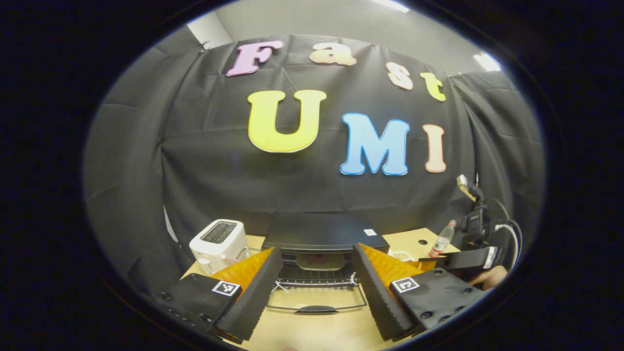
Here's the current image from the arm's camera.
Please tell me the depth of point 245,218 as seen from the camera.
Roughly 67.8 centimetres.
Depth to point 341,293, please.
Around 34.2 centimetres.
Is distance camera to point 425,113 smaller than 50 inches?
yes
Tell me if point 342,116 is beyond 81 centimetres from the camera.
no
